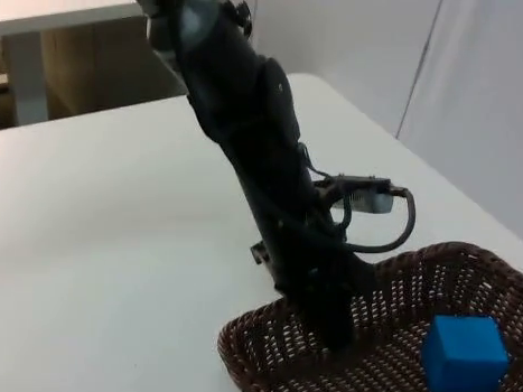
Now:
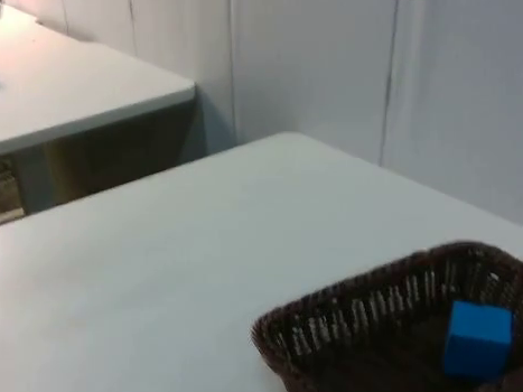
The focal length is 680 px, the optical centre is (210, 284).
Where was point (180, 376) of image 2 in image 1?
[135, 367]
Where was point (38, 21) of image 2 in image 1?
out of view
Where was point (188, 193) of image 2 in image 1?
[186, 134]
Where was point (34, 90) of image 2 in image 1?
out of view
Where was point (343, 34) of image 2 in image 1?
out of view
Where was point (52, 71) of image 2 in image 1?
out of view
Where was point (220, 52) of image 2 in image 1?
out of view
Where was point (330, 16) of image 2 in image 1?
out of view
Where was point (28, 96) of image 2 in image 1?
out of view
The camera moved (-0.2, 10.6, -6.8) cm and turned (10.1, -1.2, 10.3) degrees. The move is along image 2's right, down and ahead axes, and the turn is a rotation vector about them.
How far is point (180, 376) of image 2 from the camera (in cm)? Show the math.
In image 1: (135, 367)
Lens distortion: small
With the camera's turn undone = (135, 367) rotated by (-10.1, 1.2, -10.3) degrees = (174, 503)
Disparity in y = 503 - 376 = 127 px
Pixels from centre = 503 - 284 = 219 px
Depth = (focal length × move down - pixels from centre × move ahead) / disparity = (680 × 10.6 - 219 × (-6.8)) / 127 = (7208 - (-1489.2)) / 127 = 8697.2 / 127 = 68.5 cm
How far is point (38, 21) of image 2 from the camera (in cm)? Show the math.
In image 1: out of view, so can't triangulate
Estimated depth ≈ 196.6 cm
